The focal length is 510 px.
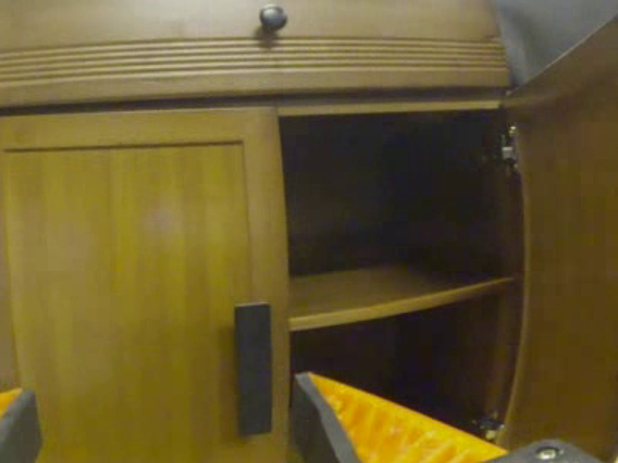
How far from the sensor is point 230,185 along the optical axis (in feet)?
1.470

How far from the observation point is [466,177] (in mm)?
675

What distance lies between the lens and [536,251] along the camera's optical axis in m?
0.560

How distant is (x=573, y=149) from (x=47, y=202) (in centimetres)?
53.5

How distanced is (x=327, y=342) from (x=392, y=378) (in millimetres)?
161

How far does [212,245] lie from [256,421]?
198 millimetres

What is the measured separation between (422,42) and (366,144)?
0.368 meters

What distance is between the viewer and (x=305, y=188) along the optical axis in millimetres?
837

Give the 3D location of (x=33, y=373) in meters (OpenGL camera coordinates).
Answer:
(-0.236, -0.160, -0.388)

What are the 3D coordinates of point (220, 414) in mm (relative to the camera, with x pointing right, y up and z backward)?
(-74, -209, -463)

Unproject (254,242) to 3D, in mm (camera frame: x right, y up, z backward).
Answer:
(-49, -12, -458)

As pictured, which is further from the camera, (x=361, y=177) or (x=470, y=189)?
(x=361, y=177)

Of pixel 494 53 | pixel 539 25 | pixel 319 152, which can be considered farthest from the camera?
pixel 539 25

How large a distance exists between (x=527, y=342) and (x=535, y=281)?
0.087 meters

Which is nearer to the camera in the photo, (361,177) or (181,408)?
(181,408)

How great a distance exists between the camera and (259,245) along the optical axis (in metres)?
0.460

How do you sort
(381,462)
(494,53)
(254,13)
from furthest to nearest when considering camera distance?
(494,53) > (254,13) > (381,462)

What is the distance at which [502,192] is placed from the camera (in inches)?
23.96

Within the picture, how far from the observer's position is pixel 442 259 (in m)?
0.738

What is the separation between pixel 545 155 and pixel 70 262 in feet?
1.699

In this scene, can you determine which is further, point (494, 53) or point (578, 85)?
point (494, 53)

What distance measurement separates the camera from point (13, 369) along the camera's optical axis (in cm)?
37.9

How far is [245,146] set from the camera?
1.481ft
